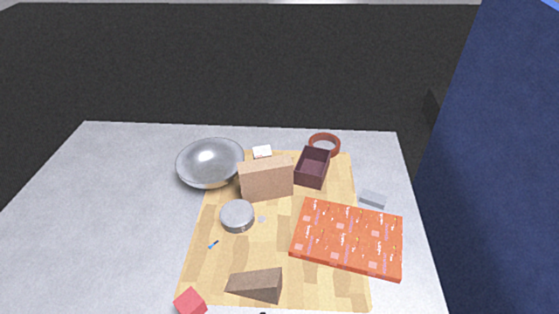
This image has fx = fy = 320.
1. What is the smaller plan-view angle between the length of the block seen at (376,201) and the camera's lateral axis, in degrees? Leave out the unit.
27
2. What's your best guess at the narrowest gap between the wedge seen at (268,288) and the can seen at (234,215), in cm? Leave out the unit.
9.9
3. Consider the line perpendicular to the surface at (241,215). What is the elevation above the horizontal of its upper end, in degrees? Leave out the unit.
90
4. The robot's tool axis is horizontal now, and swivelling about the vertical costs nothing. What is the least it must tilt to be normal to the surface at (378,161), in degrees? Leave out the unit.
90
